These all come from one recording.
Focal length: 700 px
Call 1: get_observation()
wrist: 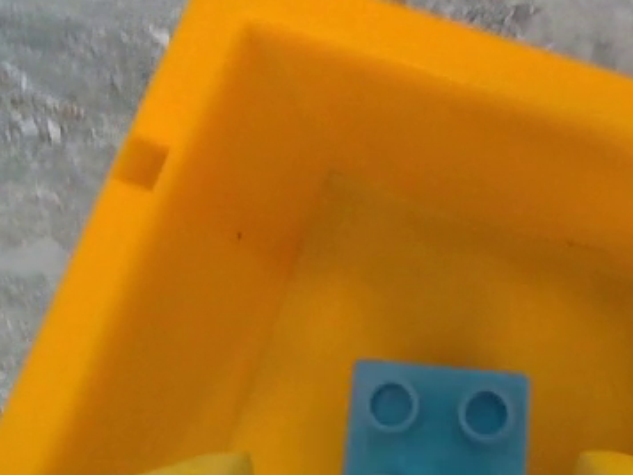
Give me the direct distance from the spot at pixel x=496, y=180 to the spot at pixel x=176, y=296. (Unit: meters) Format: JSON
{"estimate_m": 0.059}
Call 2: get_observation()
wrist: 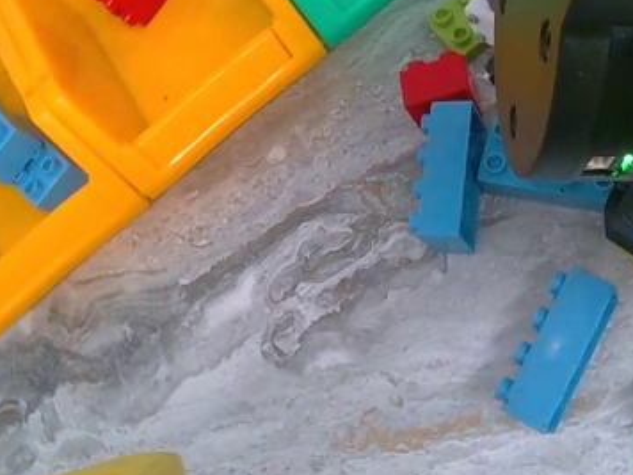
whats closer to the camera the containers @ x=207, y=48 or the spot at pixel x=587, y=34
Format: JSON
{"estimate": "spot at pixel x=587, y=34"}
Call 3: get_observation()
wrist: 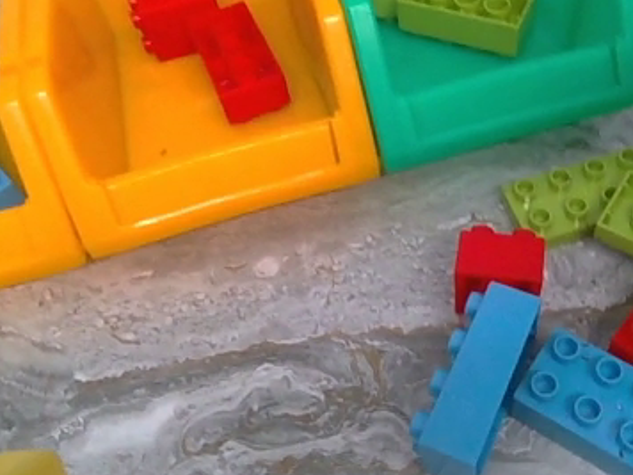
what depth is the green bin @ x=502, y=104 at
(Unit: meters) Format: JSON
{"estimate_m": 0.278}
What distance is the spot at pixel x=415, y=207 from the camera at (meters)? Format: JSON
{"estimate_m": 0.305}
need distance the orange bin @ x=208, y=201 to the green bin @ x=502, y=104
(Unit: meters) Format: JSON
{"estimate_m": 0.124}
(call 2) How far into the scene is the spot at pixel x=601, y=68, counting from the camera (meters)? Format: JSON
{"estimate_m": 0.098}
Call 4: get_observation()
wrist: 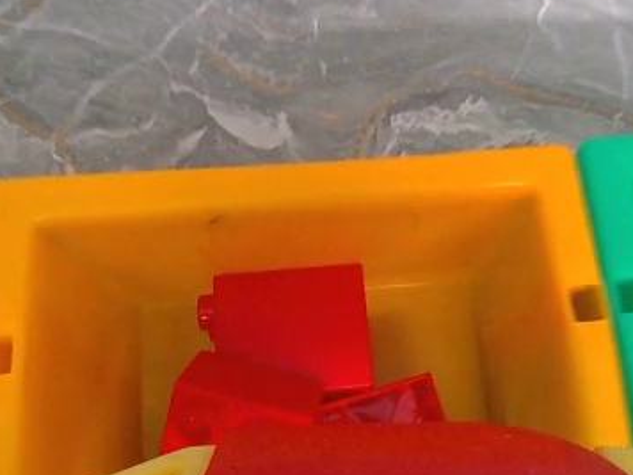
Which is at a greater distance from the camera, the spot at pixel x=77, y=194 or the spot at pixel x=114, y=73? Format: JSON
{"estimate": "spot at pixel x=114, y=73"}
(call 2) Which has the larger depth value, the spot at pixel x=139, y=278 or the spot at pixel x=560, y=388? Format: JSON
{"estimate": "spot at pixel x=139, y=278"}
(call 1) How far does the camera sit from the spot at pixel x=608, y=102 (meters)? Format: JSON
{"estimate_m": 0.093}
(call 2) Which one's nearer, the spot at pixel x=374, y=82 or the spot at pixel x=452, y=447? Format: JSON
{"estimate": "spot at pixel x=452, y=447"}
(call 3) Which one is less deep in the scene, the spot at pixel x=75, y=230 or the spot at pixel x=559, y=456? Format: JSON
{"estimate": "spot at pixel x=559, y=456"}
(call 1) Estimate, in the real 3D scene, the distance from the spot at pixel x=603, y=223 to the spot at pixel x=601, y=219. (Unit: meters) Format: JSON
{"estimate_m": 0.002}
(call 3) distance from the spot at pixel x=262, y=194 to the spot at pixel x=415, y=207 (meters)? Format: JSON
{"estimate_m": 0.069}
